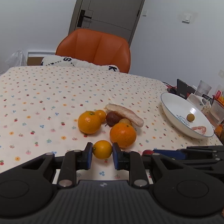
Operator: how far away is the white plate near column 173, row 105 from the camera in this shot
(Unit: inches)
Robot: 15.5 in
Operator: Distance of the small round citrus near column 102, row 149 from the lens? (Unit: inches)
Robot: 5.7 in
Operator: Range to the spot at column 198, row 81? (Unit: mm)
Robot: 852 mm
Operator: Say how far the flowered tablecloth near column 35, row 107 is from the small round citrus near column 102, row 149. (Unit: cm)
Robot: 16.8 cm
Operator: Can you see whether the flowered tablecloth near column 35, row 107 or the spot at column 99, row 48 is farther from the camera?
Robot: The spot at column 99, row 48
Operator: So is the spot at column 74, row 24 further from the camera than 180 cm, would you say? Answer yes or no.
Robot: No
